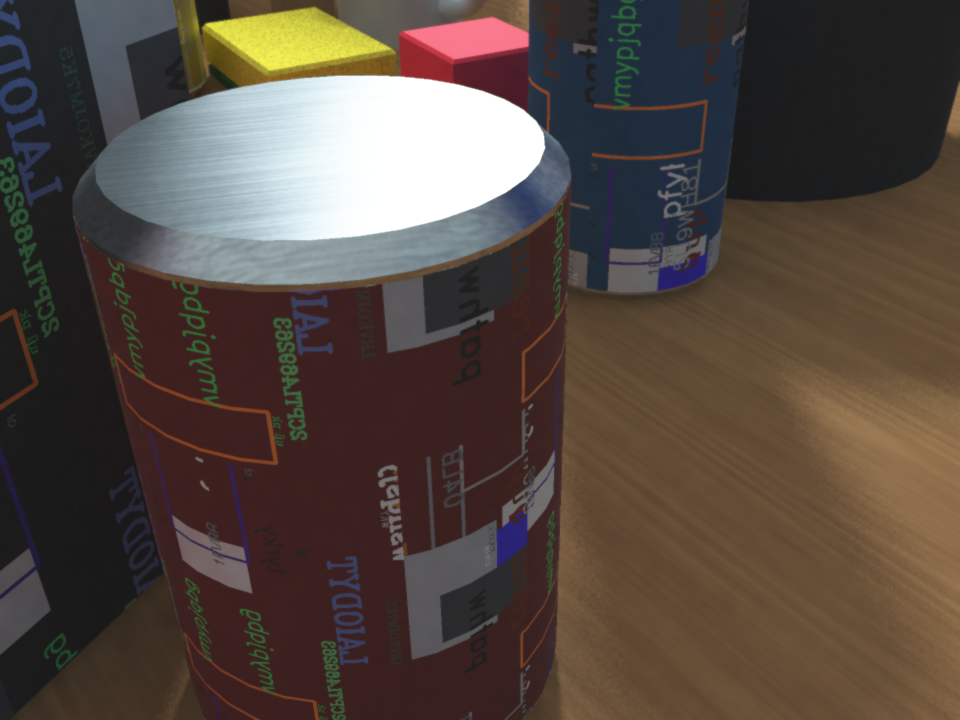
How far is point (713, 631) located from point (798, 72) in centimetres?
23.2

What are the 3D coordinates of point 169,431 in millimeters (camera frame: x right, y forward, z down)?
(-44, 144, 10)

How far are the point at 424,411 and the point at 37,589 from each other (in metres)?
0.104

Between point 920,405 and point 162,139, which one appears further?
point 920,405

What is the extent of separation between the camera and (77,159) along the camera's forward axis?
18.1 cm

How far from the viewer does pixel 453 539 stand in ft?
0.502

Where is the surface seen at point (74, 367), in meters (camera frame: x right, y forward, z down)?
(-0.076, 0.192, 0.001)

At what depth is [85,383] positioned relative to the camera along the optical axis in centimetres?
19.5

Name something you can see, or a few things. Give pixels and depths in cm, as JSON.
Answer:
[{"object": "sponge", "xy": [291, 49], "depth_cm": 49.1}]

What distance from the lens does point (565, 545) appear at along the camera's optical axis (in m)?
0.237

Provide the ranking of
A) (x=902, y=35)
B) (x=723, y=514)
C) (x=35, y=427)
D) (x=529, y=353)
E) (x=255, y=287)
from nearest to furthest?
(x=255, y=287) < (x=529, y=353) < (x=35, y=427) < (x=723, y=514) < (x=902, y=35)

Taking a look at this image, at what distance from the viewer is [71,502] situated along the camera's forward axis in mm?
199

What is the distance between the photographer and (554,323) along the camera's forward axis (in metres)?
0.153

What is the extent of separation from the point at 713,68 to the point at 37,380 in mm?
204

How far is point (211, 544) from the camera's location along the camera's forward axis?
0.502ft

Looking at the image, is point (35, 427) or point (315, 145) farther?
point (35, 427)

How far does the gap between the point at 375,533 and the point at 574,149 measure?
190 millimetres

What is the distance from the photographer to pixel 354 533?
146mm
